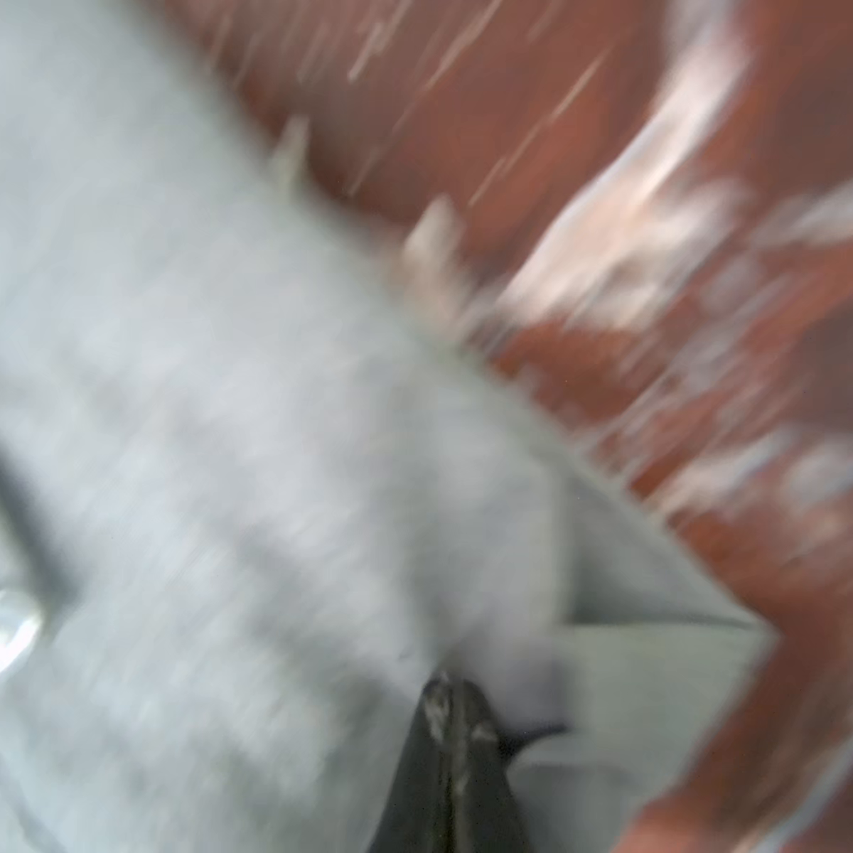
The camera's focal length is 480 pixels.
To grasp the grey shirt at pixel <148, 369>, the jaws have to slide left.
In my own camera frame, to point at the grey shirt at pixel <148, 369> I have to go up.
